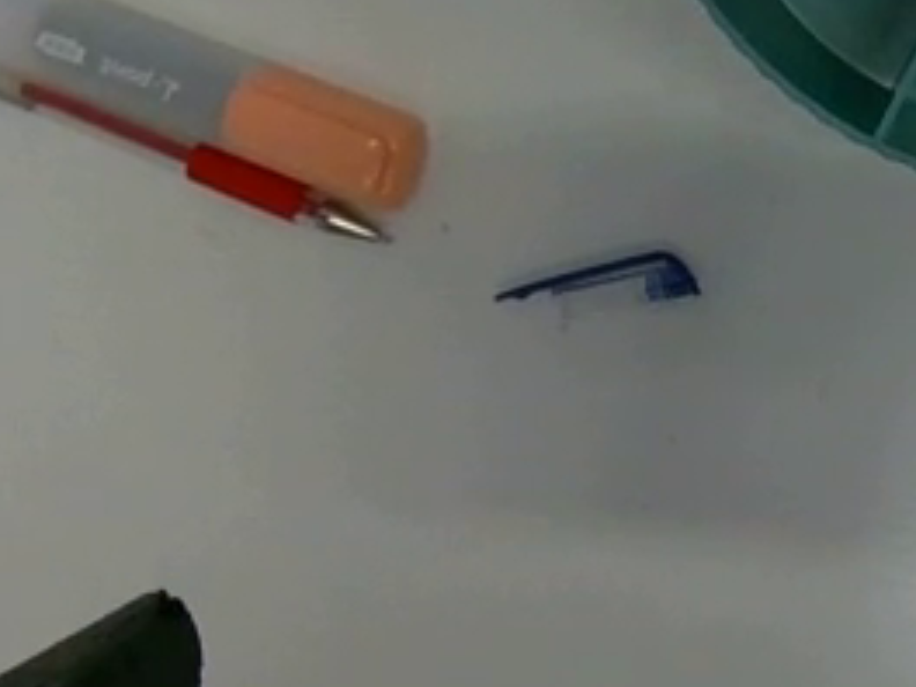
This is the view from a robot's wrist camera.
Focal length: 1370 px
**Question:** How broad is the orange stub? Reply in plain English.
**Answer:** The width across the orange stub works out to 2.3 centimeters.

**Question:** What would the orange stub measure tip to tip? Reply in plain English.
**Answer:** A ruler laid along the orange stub would read about 4.9 centimeters.

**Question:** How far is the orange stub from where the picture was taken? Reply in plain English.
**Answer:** The orange stub appears at a camera distance of 32.2 centimeters.

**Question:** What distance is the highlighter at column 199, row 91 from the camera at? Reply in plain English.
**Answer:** The highlighter at column 199, row 91 has a depth from the camera of 33.6 centimeters.

